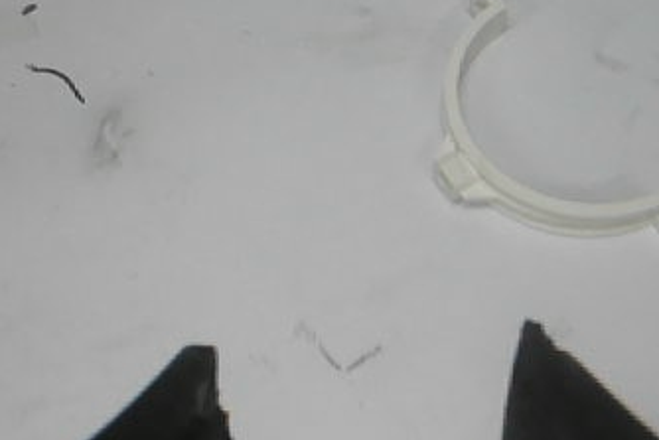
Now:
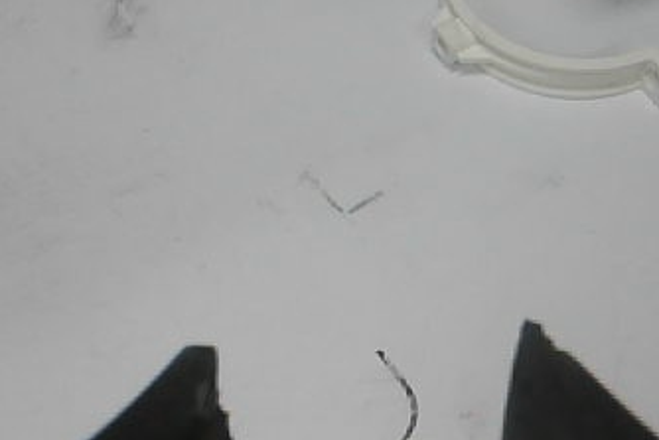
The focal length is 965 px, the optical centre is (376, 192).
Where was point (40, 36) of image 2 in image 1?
[21, 163]
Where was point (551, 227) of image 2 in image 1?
hidden
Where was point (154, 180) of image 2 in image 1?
[143, 334]
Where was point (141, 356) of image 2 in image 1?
out of view
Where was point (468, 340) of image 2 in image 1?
out of view
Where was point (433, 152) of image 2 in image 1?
[434, 301]
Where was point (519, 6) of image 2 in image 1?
[525, 127]
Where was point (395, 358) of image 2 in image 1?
out of view
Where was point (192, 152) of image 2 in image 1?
[182, 301]
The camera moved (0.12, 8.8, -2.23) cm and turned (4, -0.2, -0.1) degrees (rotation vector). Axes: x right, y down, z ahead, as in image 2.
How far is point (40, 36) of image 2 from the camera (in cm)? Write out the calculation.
Same point in image 1: (21, 163)
Lens distortion: small
Corrected for the turn = (21, 163) rotated by (-4, 0.2, 0.1) degrees = (25, 230)
Disparity in y = 230 − 36 = 194 px
Pixels from centre = 230 − 192 = 38 px
Depth = (focal length × move down − pixels from centre × move ahead) ÷ disparity = (965 × 8.8 − 38 × (-2.23)) ÷ 194 = (8492 − (-84.74)) ÷ 194 = 8576.74 ÷ 194 = 44.2 cm
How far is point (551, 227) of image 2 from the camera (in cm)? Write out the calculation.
Same point in image 1: hidden, so can't triangulate
Estimated depth ≈ 38.9 cm
